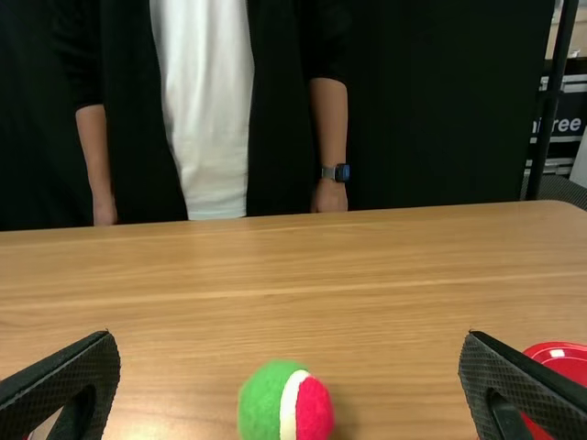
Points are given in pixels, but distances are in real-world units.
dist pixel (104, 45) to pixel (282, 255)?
0.456 meters

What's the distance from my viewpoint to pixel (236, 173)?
0.665 meters

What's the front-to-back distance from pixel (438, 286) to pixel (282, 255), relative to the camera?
0.093 meters

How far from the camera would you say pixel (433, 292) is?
0.406 meters

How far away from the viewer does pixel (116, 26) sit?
0.562 meters

